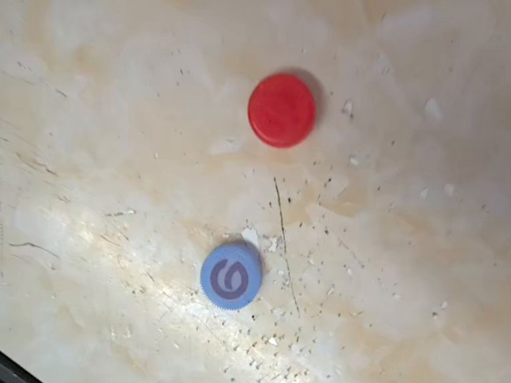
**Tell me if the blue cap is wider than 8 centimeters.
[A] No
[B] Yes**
A

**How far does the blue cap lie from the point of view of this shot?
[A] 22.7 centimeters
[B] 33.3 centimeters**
A

